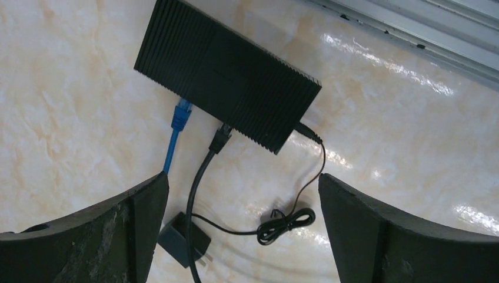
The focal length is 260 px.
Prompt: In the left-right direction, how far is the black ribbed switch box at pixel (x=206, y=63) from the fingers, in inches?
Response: Left 1.1 in.

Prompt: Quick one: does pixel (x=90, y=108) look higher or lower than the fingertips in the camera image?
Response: Higher.

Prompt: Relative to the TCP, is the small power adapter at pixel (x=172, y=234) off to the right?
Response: No.

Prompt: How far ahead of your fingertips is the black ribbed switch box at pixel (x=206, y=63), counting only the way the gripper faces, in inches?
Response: 3.7 in.

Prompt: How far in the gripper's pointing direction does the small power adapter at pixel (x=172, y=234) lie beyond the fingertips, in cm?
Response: 1.8 cm.

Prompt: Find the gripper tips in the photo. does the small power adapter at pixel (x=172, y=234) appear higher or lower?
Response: Lower.

